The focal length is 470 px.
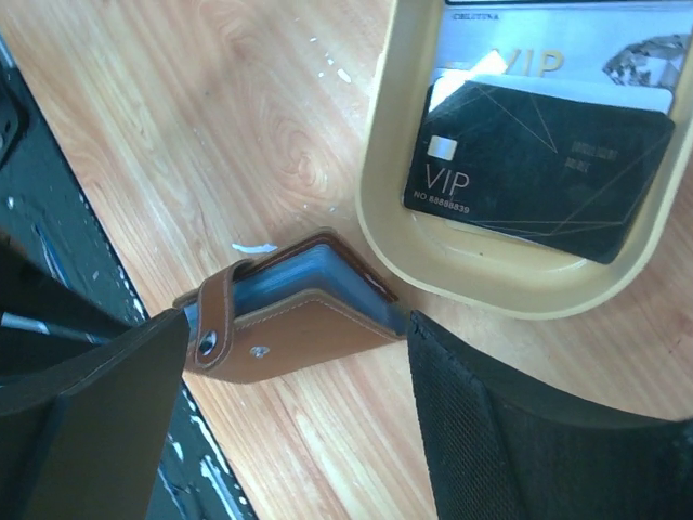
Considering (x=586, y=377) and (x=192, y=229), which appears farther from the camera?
(x=192, y=229)

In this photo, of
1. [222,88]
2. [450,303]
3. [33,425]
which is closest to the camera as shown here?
[33,425]

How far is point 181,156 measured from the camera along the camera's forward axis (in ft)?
0.940

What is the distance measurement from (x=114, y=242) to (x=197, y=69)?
0.466ft

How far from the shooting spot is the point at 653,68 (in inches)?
6.57

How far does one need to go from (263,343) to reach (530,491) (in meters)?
0.135

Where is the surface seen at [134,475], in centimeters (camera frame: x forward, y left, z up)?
(10.4, 4.9, -5.0)

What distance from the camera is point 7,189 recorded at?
0.381m

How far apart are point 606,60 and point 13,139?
0.414 m

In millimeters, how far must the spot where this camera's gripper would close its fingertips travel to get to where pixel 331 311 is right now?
35

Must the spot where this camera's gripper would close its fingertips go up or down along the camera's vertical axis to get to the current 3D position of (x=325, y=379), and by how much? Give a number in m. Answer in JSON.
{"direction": "down", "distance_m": 0.048}

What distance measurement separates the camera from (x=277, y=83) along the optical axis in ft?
0.809

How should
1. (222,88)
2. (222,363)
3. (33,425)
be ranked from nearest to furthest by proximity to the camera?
(33,425)
(222,363)
(222,88)

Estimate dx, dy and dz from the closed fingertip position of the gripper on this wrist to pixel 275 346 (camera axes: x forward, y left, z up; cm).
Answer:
(4.4, 1.2, -1.7)

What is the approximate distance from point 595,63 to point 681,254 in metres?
0.076

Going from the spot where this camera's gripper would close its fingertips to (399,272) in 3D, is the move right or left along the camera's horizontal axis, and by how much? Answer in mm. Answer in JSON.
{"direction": "right", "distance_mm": 38}

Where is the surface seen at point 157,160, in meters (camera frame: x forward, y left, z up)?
(0.297, 0.125, 0.065)

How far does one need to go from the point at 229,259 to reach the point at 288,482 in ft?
0.462

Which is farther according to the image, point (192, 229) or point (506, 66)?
point (192, 229)

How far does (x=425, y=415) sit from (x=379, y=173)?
4.08 inches

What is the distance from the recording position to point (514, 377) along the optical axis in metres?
0.092

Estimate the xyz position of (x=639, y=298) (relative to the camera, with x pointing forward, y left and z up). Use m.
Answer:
(0.187, -0.112, -0.015)

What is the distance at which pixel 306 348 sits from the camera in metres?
0.199

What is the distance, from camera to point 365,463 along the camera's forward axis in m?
0.255

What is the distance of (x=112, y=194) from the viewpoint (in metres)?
0.323

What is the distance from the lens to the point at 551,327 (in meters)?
0.203

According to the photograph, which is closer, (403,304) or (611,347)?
(611,347)
